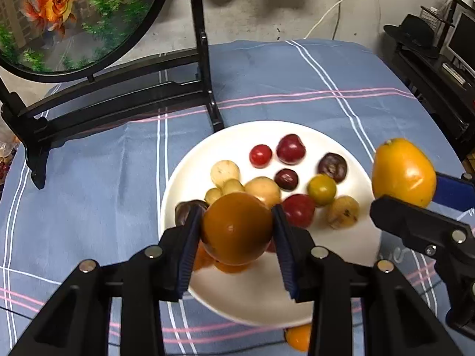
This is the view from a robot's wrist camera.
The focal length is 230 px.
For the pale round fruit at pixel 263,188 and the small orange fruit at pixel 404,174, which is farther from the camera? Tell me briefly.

The pale round fruit is deeper.

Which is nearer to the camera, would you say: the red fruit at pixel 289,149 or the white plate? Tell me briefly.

The white plate.

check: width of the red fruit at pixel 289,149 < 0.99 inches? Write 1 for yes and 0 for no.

0

